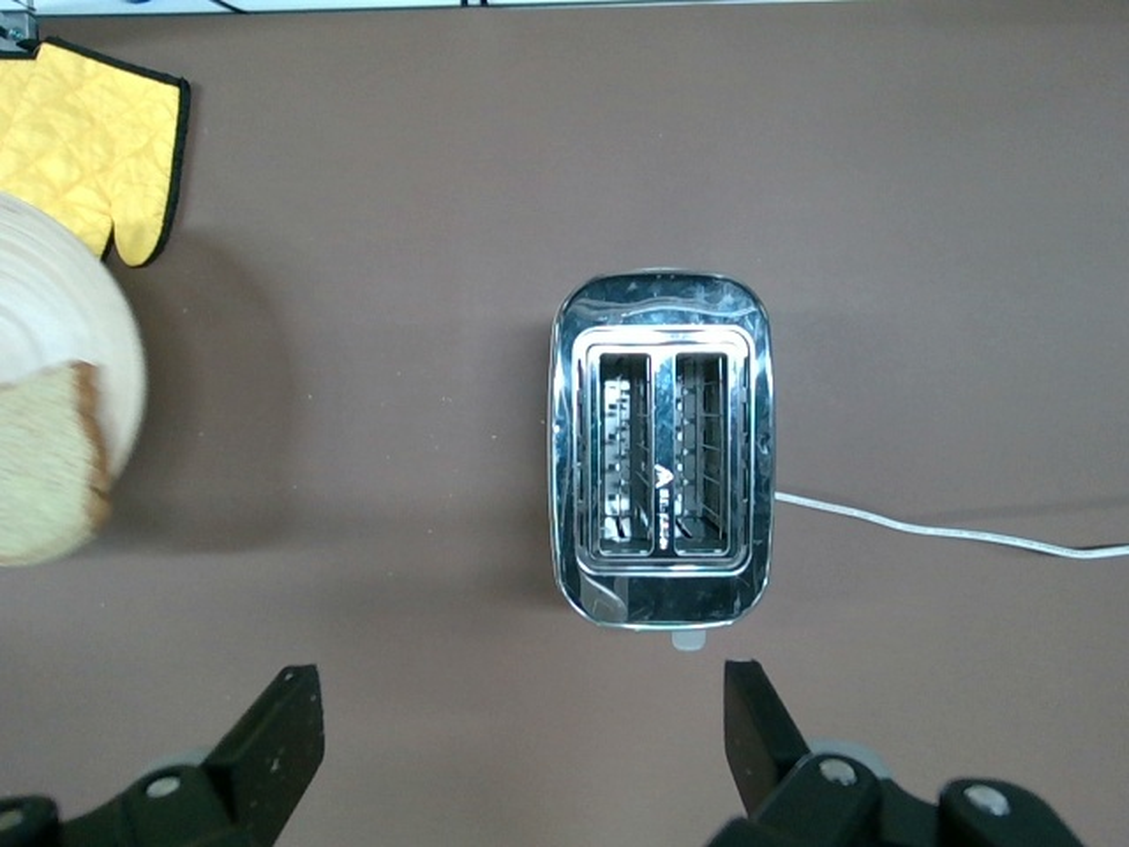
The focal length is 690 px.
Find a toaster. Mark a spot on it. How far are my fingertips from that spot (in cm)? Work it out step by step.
Where the fingertips would meet: pixel (523, 675), depth ≈ 16.4 cm
Toaster: pixel (660, 369), depth ≈ 46.6 cm
Forward = object depth - fingertip depth = 46.6 - 16.4 = 30.2 cm
Right of the fingertips ≈ 7.3 cm
Down from the fingertips ≈ -9.8 cm
Distance = √(forward² + right² + down²) = √(30.2² + 7.3² + (-9.8)²) = 32.6 cm
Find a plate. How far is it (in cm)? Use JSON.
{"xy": [64, 309], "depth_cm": 58.5}
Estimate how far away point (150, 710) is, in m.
0.67
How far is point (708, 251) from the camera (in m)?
0.64
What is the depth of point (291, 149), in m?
0.65
